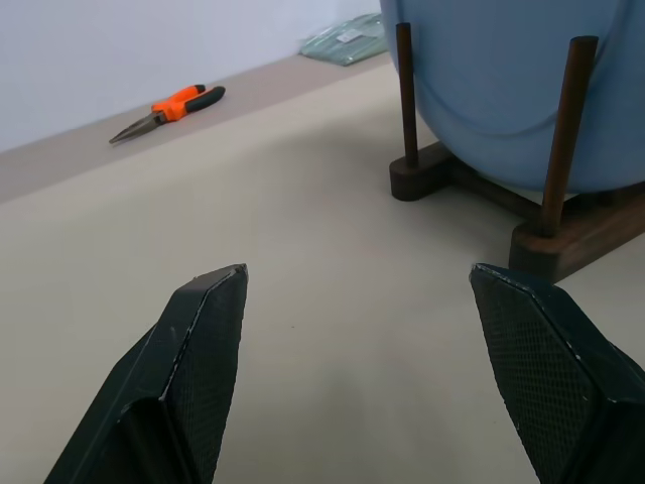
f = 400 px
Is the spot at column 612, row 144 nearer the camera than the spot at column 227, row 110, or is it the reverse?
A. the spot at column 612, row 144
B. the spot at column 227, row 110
A. the spot at column 612, row 144
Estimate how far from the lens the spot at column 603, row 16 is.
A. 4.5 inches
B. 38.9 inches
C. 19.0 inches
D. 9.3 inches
A. 4.5 inches
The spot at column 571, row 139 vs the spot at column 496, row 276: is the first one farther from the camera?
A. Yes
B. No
A. Yes
